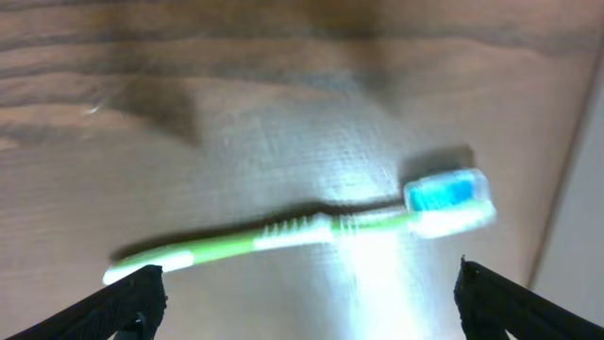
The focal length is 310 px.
<question>In the photo, does the green-and-white toothbrush near [447, 197] appear to the left of the hand? (yes/no)</question>
<answer>no</answer>
<question>Report the distance the green-and-white toothbrush near [447, 197] lies ahead of the fingertips along the gripper's heading.</question>
<answer>That'd be 0.05 m.</answer>
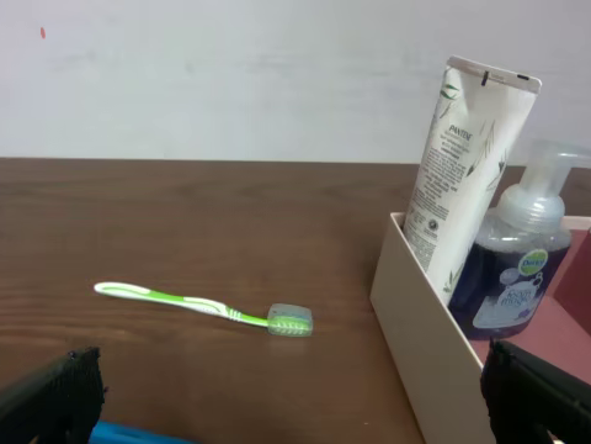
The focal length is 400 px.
<question>In the photo, does the bottle near [521, 244] appear to the left of the hand? (yes/no)</question>
<answer>no</answer>
<question>Report the distance the green-and-white toothbrush near [288, 322] lies ahead of the fingertips along the gripper's heading.</question>
<answer>That'd be 0.18 m.</answer>
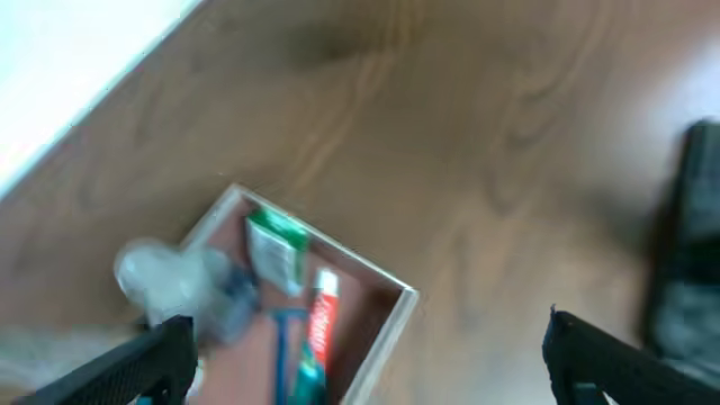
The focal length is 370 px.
<question>In the photo, does the toothpaste tube near [318, 348] appear to the left of the hand? (yes/no)</question>
<answer>yes</answer>
<question>Report the distance the toothpaste tube near [318, 348] lies ahead of the fingertips along the gripper's heading.</question>
<answer>That'd be 0.18 m.</answer>
